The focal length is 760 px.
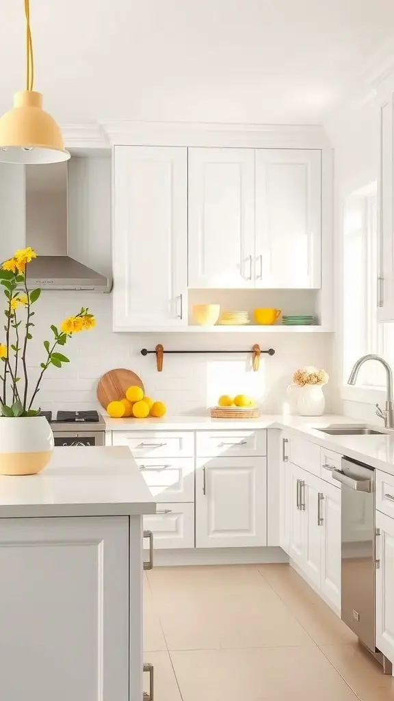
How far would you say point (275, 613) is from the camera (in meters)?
3.79

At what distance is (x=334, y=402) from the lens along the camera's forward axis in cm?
519

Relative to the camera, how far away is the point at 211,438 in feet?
15.2

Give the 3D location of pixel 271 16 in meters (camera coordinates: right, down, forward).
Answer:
(0.32, -1.42, 3.23)

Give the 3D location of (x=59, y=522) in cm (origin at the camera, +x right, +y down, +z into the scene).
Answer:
(-34, 43, 191)

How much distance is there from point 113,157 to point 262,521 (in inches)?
96.8

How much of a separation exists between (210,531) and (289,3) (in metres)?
2.96

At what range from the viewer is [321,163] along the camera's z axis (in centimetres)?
496

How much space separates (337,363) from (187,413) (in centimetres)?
107

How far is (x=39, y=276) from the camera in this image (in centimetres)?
477

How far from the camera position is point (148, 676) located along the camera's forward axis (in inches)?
121

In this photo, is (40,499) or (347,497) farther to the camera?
(347,497)

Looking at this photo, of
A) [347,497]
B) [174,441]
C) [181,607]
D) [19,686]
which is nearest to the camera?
[19,686]

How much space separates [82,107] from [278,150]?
1296 mm

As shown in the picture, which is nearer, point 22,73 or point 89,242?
point 22,73

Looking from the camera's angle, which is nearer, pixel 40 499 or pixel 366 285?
pixel 40 499

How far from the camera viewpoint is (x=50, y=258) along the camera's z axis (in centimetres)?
494

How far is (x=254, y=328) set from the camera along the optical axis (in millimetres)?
4980

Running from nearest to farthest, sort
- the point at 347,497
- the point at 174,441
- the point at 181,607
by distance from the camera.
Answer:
1. the point at 347,497
2. the point at 181,607
3. the point at 174,441

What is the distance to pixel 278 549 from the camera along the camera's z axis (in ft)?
15.8

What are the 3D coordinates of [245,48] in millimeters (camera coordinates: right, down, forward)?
(227, -1420, 3582)

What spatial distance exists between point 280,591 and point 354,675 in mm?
1148

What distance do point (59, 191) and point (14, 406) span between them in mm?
2931
